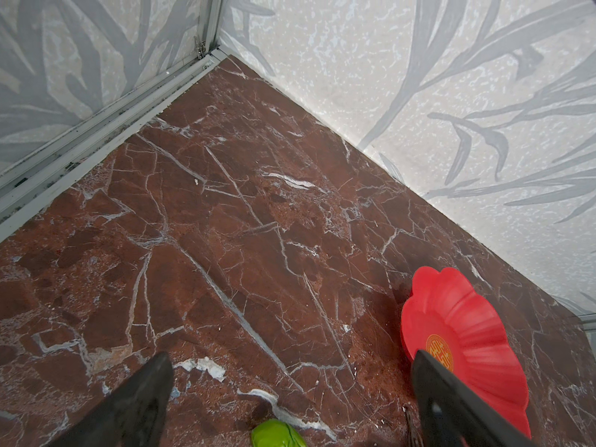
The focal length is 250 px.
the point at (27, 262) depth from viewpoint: 22.5 cm
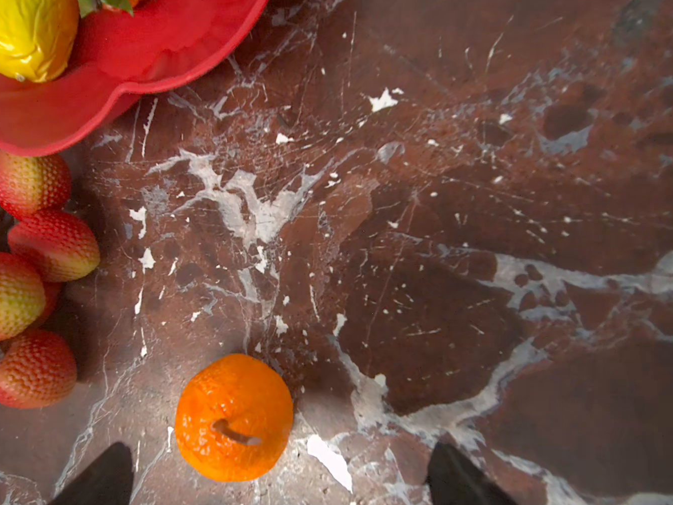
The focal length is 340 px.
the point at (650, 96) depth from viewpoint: 16.0 cm
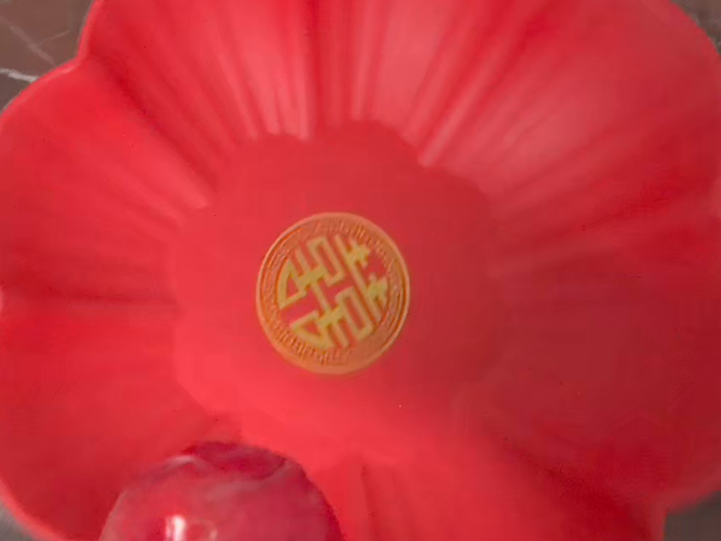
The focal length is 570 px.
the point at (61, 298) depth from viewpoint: 19.4 cm
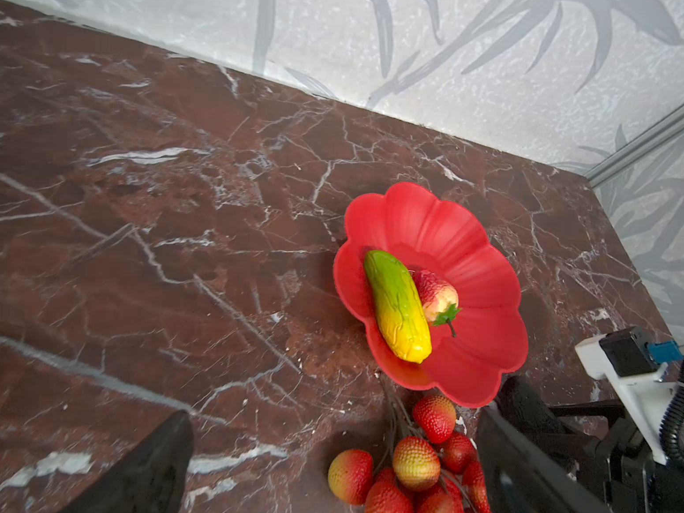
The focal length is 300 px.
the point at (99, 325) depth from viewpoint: 25.0 cm
